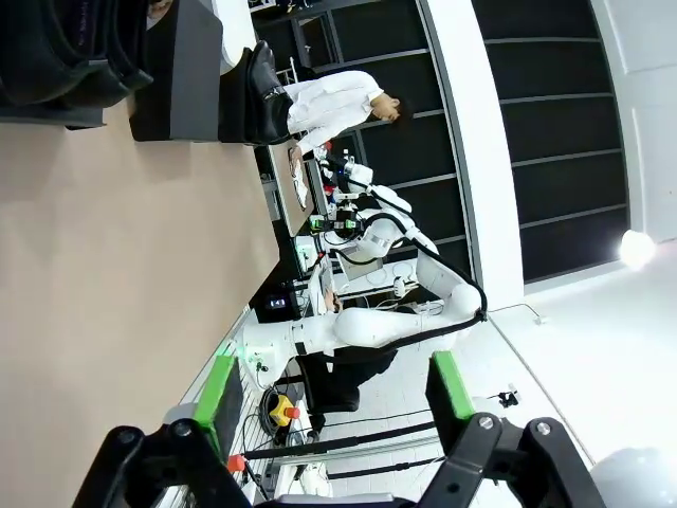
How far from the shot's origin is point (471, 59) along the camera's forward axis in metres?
3.802

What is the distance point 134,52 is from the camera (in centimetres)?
24.3

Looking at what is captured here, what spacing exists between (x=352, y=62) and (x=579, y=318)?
12.515 feet

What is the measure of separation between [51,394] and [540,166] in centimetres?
467.4

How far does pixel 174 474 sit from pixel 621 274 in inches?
196.43

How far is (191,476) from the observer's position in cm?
8.3

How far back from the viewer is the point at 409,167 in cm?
447.2

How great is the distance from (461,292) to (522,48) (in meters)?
4.055

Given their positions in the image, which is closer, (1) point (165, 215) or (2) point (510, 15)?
(1) point (165, 215)

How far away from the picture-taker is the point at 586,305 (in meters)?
3.465

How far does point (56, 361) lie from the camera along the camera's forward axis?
0.282m

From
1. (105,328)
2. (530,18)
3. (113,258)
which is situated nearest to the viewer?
(105,328)

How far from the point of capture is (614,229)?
3974 millimetres

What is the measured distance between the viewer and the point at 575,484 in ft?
0.237

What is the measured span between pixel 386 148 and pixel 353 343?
377.9cm

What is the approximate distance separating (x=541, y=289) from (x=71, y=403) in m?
4.777

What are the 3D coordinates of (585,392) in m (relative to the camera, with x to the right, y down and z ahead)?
(1.856, 0.991, 2.339)

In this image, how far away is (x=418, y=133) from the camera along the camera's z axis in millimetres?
4358

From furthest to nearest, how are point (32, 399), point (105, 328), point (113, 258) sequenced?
point (113, 258)
point (105, 328)
point (32, 399)

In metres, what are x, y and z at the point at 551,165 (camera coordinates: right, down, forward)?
(2.502, -1.102, 3.926)

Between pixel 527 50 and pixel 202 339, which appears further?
pixel 527 50

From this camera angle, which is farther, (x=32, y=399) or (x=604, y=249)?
(x=604, y=249)

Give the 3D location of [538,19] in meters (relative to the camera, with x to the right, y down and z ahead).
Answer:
(2.401, -2.868, 3.496)
